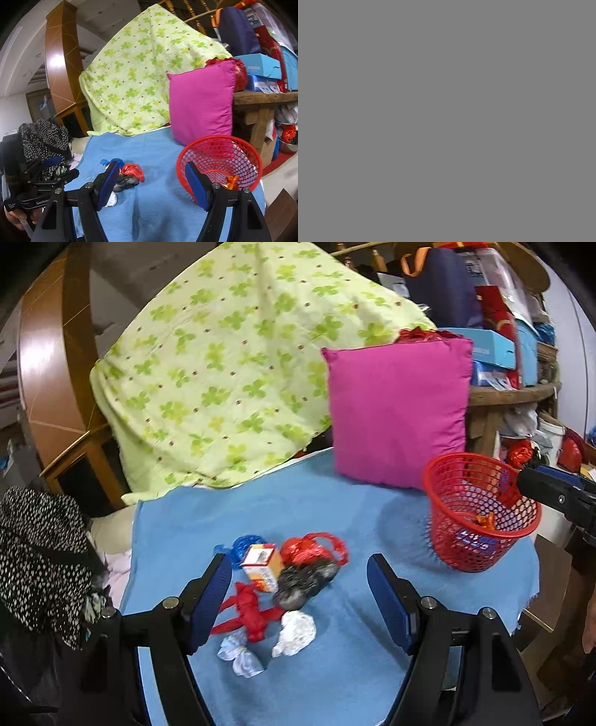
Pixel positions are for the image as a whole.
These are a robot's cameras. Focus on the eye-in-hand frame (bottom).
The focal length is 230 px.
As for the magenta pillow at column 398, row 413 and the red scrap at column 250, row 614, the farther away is the magenta pillow.
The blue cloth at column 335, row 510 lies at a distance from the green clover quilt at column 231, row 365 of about 81.4 cm.
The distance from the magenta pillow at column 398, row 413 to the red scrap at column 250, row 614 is 48.1 cm.
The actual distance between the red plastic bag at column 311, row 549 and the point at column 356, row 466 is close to 29.8 cm.
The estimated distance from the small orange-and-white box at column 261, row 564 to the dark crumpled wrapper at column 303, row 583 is 7.1 cm.
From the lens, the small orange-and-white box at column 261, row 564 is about 34.9 cm away.
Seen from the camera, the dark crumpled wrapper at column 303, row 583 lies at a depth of 33.7 cm.
